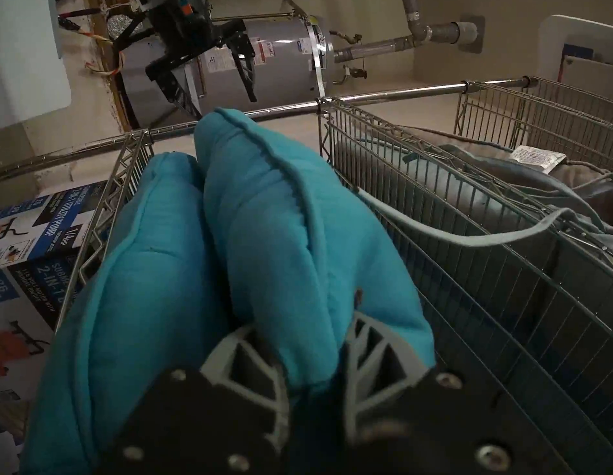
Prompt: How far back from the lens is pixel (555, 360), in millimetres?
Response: Looks like 269 mm.

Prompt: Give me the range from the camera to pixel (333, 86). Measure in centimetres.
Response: 251 cm.

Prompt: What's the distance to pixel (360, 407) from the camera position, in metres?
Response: About 0.07 m from the camera.

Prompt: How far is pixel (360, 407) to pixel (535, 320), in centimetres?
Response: 31 cm or so.

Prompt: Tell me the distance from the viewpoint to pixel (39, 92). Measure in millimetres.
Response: Roughly 510 mm from the viewpoint.

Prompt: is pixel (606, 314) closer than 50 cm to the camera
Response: yes

